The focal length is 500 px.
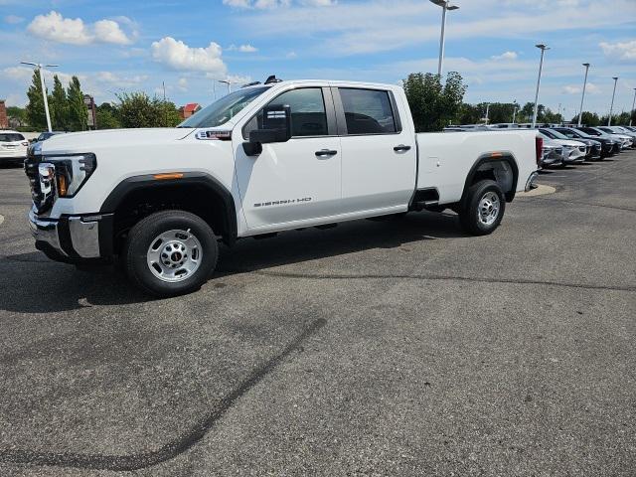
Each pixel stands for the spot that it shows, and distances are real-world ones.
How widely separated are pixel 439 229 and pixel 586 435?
212 inches

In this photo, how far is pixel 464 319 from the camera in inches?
166

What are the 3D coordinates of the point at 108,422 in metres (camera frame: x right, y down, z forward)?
(-1.18, 1.04, 2.80)

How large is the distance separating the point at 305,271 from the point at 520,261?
8.50ft

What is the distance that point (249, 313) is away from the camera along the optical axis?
172 inches

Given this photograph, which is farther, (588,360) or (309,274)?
(309,274)

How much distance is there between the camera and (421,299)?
467cm

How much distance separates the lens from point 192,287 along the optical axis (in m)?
4.75

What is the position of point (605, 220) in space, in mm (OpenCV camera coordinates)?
(5082, -325, 8789)

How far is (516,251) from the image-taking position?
6.43 m

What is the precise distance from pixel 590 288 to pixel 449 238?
7.99 ft

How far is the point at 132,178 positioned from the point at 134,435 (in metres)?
2.27

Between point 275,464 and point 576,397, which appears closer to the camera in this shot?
point 275,464

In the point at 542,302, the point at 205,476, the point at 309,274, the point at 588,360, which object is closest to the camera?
the point at 205,476

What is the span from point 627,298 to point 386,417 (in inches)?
127

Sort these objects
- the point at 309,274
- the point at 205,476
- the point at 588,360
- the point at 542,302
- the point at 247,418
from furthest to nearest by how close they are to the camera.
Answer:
the point at 309,274
the point at 542,302
the point at 588,360
the point at 247,418
the point at 205,476

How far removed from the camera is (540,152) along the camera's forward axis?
7715 mm

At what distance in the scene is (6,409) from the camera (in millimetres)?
2922

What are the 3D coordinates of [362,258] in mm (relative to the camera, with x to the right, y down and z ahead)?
(540, 249, 6070)

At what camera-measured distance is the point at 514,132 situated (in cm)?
735

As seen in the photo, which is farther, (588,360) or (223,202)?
(223,202)

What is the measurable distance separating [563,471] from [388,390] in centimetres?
105

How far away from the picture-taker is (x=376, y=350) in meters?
3.64
